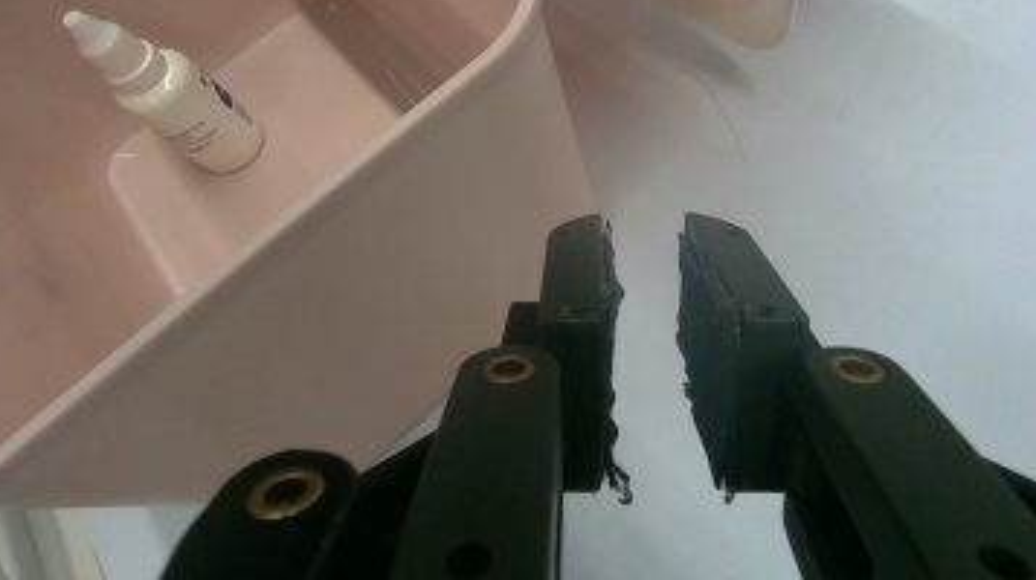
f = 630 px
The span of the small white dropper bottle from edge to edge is three centimetres.
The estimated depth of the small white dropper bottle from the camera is twenty-four centimetres.
